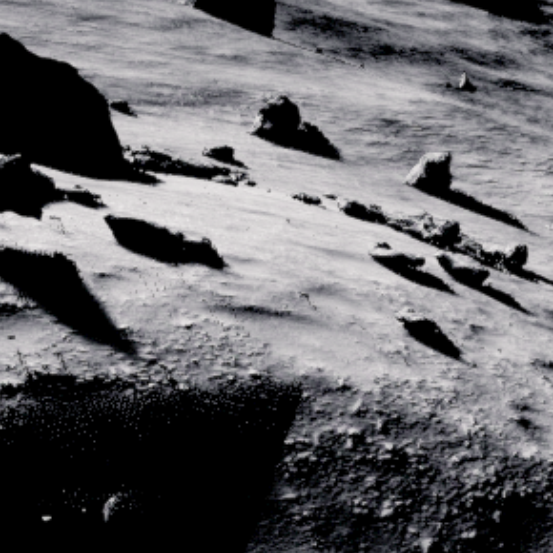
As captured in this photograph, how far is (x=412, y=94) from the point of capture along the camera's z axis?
69.3 m

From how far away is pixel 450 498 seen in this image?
418cm

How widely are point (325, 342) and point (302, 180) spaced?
2367 cm

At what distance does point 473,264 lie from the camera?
1117 cm

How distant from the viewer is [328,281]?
818 centimetres

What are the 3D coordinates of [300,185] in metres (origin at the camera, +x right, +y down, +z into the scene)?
(1.08, -3.54, 26.39)

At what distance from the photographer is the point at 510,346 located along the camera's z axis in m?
7.77

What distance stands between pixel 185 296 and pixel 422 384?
2.39m

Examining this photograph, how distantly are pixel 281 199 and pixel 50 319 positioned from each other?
42.1 feet

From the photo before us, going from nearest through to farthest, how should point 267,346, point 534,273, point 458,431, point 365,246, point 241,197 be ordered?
point 458,431
point 267,346
point 365,246
point 241,197
point 534,273

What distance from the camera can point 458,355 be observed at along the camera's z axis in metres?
6.66

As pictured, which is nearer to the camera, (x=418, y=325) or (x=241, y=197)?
(x=418, y=325)

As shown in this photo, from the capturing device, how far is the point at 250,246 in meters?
8.81

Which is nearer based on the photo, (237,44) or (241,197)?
(241,197)

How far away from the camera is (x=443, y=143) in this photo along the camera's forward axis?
49.1 metres

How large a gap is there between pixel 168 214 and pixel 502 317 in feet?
17.5

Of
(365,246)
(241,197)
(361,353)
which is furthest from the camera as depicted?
(241,197)

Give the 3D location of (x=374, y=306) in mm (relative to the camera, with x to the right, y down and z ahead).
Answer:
(1244, 390, 7643)

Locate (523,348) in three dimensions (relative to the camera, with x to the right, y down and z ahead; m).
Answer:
(3.30, 0.95, 7.89)

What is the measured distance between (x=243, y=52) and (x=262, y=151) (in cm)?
3794

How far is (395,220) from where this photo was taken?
17.7 meters

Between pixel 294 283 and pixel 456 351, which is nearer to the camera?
pixel 456 351

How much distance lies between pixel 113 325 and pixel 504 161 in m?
47.3
